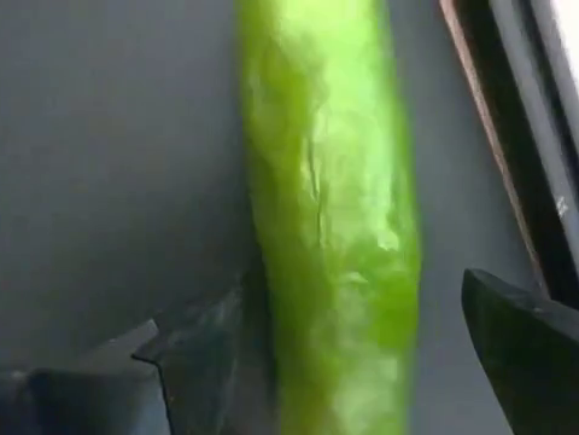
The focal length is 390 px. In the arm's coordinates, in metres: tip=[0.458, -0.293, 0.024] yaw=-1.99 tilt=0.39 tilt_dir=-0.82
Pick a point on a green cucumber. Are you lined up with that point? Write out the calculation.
Green cucumber: pixel (332, 218)
Where the gripper would land: (360, 286)
Gap right in the image ≈ -0.012 m
Gap up in the image ≈ 0.019 m
Image right, in the arm's axes = (cos(yaw), sin(yaw)) = (cos(-1.99), sin(-1.99)) = (-0.407, -0.913)
Image up, in the arm's axes = (-sin(yaw), cos(yaw)) = (0.913, -0.407)
Move = gap right × image right + gap up × image up = -0.012 × (-0.407, -0.913) + 0.019 × (0.913, -0.407) = (0.022, 0.003) m
New position = tip + move = (0.458, -0.293) + (0.022, 0.003) = (0.480, -0.290) m
Distance to move = √(0.022² + 0.003²) = 0.022 m
Lined up (within 0.02 m)? 0.022 ≥ 0.02, so no
